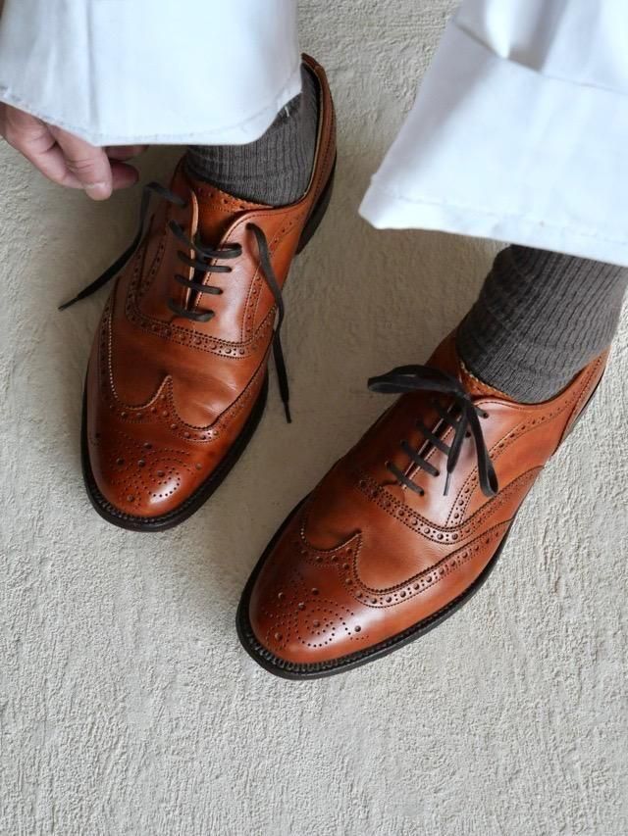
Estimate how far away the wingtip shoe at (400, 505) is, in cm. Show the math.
Opposite edges: (455, 333), (253, 659)
Actual size across the view: about 21.2 cm
Apparent size = sqrt((455 - 253)^2 + (659 - 333)^2) = 384 px
Focal length: about 2030 px
Distance = focal length * actual size / apparent size = 2030 * 21.2 / 384 = 112.1 cm
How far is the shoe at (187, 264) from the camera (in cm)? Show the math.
Opposite edges: (307, 56), (114, 524)
Actual size across the view: about 29.5 cm
Apparent size = sqrt((307 - 114)^2 + (524 - 56)^2) = 506 px
Distance = focal length * actual size / apparent size = 2030 * 29.5 / 506 = 118.3 cm
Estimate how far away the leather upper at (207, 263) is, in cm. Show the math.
Opposite edges: (307, 55), (222, 481)
Actual size across the view: about 25.3 cm
Apparent size = sqrt((307 - 222)^2 + (481 - 55)^2) = 434 px
Distance = focal length * actual size / apparent size = 2030 * 25.3 / 434 = 118.3 cm
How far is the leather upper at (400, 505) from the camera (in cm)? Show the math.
Opposite edges: (456, 330), (252, 657)
Actual size across the view: about 21.3 cm
Apparent size = sqrt((456 - 252)^2 + (657 - 330)^2) = 385 px
Distance = focal length * actual size / apparent size = 2030 * 21.3 / 385 = 112.3 cm
